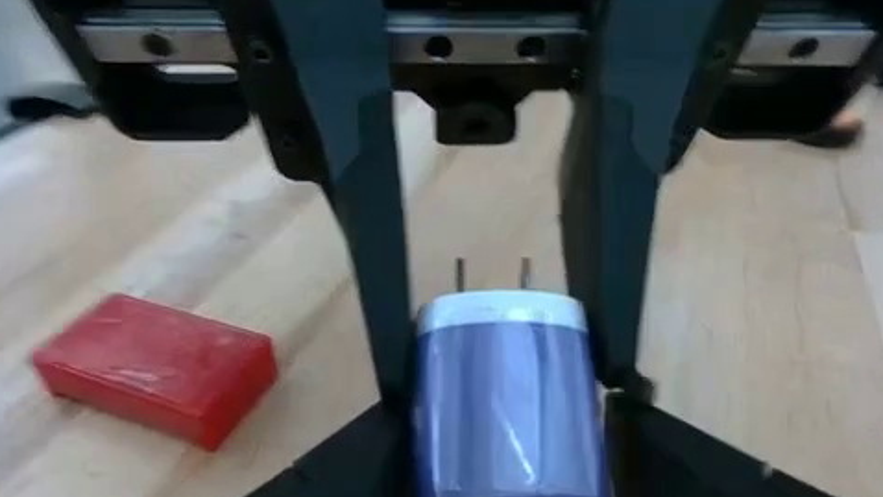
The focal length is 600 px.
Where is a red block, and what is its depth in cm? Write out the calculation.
Location: (170, 368)
Edge pixels: (66, 330), (257, 400)
Size in pixels = sqrt((257 - 66)^2 + (400 - 330)^2) = 203 px
Physical size ≈ 6.3 cm
Distance = focal length * physical size / size in pixels = 600 * 6.3 / 203 = 18.6 cm
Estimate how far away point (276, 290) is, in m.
0.227
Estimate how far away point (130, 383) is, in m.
0.165
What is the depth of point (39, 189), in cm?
28.4
